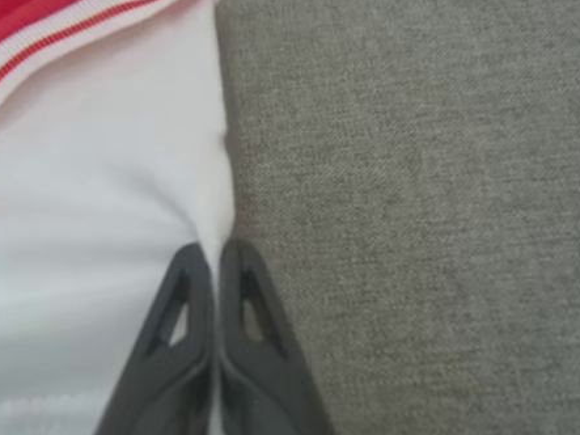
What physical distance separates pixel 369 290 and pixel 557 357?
3.4 cm

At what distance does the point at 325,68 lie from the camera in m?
0.158

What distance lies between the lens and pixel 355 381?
112mm

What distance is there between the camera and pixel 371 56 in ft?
0.521

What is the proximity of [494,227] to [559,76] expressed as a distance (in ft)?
0.148

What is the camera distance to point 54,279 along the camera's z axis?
122mm

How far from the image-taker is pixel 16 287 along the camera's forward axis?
122 millimetres

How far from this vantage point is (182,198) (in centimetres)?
12.3

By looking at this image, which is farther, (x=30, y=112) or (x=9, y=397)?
(x=30, y=112)

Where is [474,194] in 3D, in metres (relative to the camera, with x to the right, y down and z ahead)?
(0.037, -0.005, 0.132)

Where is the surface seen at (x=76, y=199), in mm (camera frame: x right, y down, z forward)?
(-45, -4, 132)

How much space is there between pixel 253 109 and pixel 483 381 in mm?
79

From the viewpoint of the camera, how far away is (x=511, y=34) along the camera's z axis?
16.0 centimetres

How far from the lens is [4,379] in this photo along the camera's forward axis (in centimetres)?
11.3

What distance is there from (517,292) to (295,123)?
0.198 ft

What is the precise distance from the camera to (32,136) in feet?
0.477

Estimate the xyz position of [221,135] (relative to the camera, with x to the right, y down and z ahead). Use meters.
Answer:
(-0.015, -0.017, 0.136)

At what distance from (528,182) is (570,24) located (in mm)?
52
